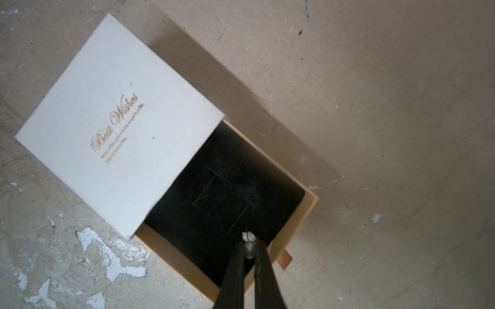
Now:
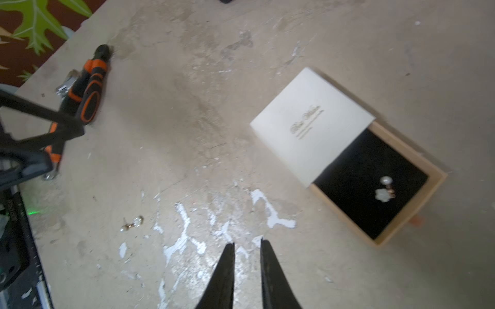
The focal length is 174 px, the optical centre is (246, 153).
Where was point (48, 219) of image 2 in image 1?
out of view
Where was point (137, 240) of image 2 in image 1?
out of view
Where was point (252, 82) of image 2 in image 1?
[61, 39]
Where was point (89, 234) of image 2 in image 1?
out of view
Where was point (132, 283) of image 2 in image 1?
out of view
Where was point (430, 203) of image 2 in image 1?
[309, 223]
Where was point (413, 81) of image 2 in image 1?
[306, 44]
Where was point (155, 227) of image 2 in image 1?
out of view
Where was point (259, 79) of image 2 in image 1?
[73, 33]
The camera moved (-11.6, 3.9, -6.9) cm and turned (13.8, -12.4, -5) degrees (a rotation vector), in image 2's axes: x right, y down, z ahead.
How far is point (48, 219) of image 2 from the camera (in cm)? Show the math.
Same point in image 1: out of view, so can't triangulate
Estimated depth ≈ 28.2 cm
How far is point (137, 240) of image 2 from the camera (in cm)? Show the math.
Same point in image 1: out of view, so can't triangulate
Estimated depth ≈ 23.8 cm
